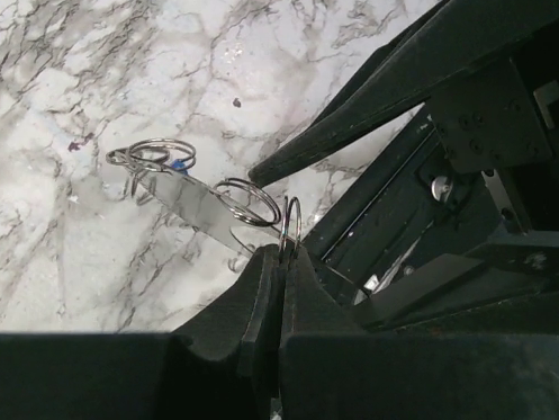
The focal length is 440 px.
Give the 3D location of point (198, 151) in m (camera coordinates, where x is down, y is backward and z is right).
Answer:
(-0.055, -0.421, -0.076)

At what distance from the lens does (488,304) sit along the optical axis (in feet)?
0.410

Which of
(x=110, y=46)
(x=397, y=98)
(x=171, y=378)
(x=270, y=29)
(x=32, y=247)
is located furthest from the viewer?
(x=270, y=29)

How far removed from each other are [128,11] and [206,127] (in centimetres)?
12.9

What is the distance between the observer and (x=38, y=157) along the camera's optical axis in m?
0.390

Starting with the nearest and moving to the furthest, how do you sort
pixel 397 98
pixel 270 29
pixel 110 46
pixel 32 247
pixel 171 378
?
pixel 171 378
pixel 397 98
pixel 32 247
pixel 110 46
pixel 270 29

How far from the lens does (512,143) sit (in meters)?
0.141

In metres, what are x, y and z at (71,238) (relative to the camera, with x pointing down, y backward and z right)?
(0.024, -0.391, -0.180)

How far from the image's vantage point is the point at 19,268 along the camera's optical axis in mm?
381

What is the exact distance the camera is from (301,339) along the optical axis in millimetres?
34

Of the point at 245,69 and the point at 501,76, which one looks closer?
the point at 501,76

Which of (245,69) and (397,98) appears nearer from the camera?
(397,98)

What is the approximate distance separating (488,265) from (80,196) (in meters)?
0.352

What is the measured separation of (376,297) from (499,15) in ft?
0.339

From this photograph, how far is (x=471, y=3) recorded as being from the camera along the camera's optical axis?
0.105 metres

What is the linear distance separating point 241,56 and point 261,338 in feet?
1.314

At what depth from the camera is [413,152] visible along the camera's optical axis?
1.557ft

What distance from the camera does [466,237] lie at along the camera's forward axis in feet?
1.568

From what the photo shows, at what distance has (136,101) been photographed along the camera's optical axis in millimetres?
411

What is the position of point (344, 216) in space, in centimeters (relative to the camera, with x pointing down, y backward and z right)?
(0.7, -45.3, 6.8)

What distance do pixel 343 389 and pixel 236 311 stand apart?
6.0 cm

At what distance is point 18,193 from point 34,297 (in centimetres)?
9.0

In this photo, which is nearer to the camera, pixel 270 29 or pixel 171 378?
pixel 171 378
